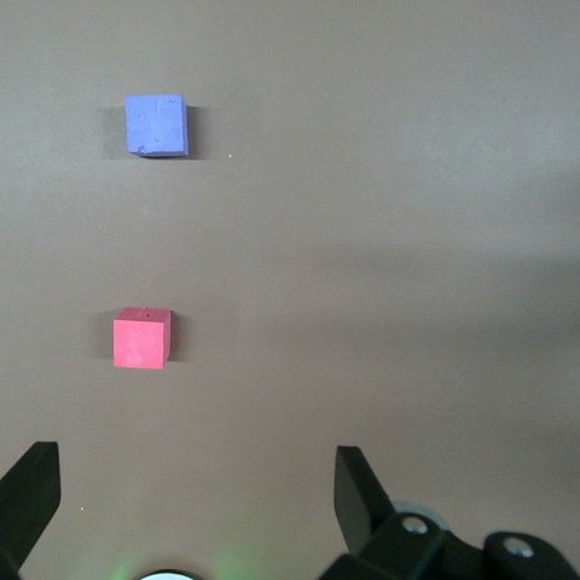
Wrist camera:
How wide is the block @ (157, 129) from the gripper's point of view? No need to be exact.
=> That'd be about 6 centimetres.
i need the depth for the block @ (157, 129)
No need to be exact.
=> 51 centimetres.
